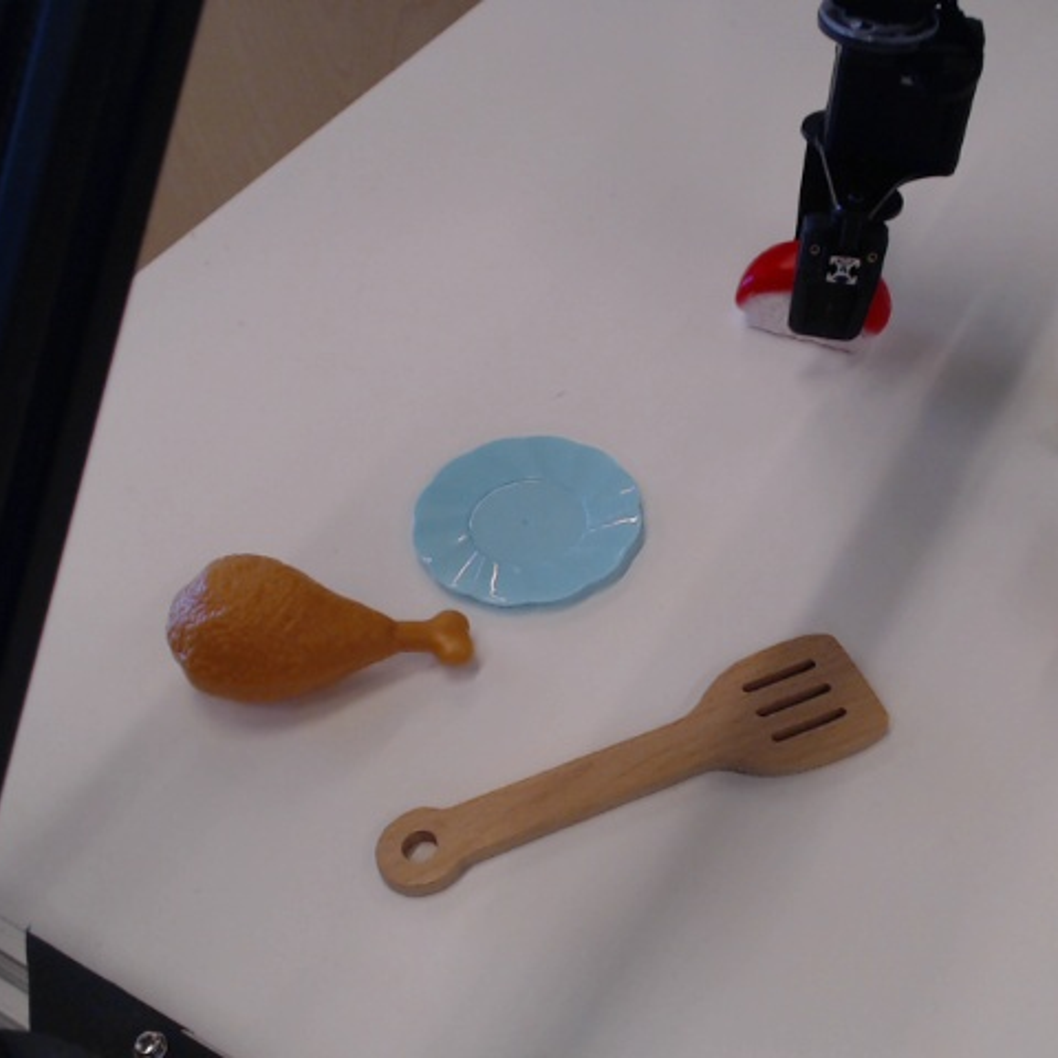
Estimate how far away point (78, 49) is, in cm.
15.9
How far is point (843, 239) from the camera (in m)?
0.47
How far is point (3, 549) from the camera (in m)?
0.18
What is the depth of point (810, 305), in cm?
49.1
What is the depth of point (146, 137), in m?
0.17
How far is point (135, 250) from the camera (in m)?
0.18
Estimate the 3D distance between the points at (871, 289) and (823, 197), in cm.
6.6
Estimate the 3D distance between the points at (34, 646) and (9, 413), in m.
0.04
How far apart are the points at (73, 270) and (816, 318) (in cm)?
35.4
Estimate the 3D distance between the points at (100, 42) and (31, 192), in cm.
2.0
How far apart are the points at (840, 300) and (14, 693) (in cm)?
36.2
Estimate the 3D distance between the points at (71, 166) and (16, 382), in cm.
2.8
